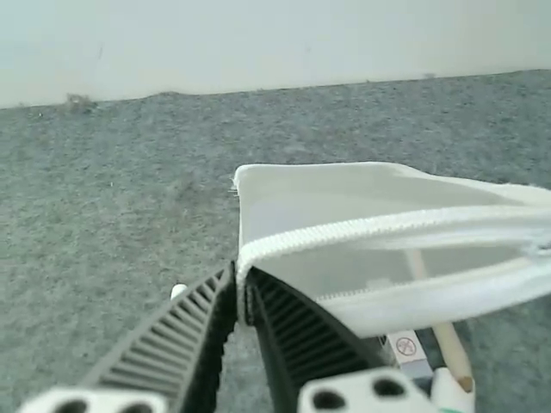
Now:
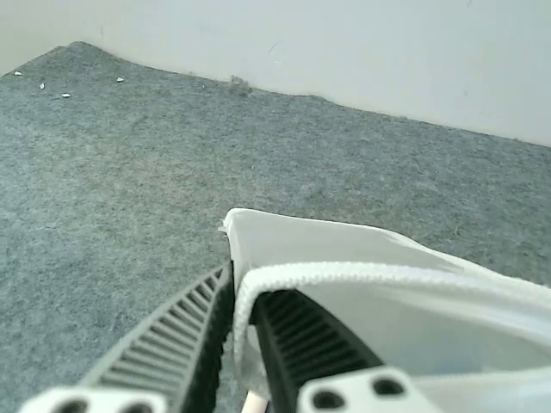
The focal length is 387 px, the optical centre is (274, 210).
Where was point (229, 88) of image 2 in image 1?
[70, 108]
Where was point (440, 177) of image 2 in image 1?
[307, 137]
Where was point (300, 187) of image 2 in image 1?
[167, 189]
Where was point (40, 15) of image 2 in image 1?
out of view
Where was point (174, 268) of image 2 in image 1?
[37, 325]
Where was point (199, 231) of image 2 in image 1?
[60, 273]
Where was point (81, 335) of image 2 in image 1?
out of view
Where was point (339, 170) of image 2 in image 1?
[206, 159]
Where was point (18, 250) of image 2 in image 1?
out of view
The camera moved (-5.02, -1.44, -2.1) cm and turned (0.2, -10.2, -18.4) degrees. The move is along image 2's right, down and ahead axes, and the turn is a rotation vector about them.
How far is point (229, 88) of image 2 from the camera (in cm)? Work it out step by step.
Same point in image 1: (70, 108)
Lens distortion: small
Without the rotation = (70, 108) rotated by (-0.2, 10.2, 18.4) degrees = (189, 71)
Shift in x = 189 − 229 = -40 px
Pixels from centre = 189 − 274 = -85 px
Depth = (focal length × move right − pixels from centre × move ahead) ÷ shift = (387 × (-5.02) − (-85) × (-2.1)) ÷ (-40) = (-1942.74 − 178.5) ÷ (-40) = -2121.24 ÷ (-40) = 53.0 cm
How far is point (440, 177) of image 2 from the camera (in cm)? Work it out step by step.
Same point in image 1: (307, 137)
Lens distortion: small
Without the rotation = (307, 137) rotated by (-0.2, 10.2, 18.4) degrees = (399, 162)
Shift in x = 399 − 440 = -41 px
Pixels from centre = 399 − 274 = 125 px
Depth = (focal length × move right − pixels from centre × move ahead) ÷ shift = (387 × (-5.02) − 125 × (-2.1)) ÷ (-41) = (-1942.74 − (-262.5)) ÷ (-41) = -1680.24 ÷ (-41) = 41.0 cm
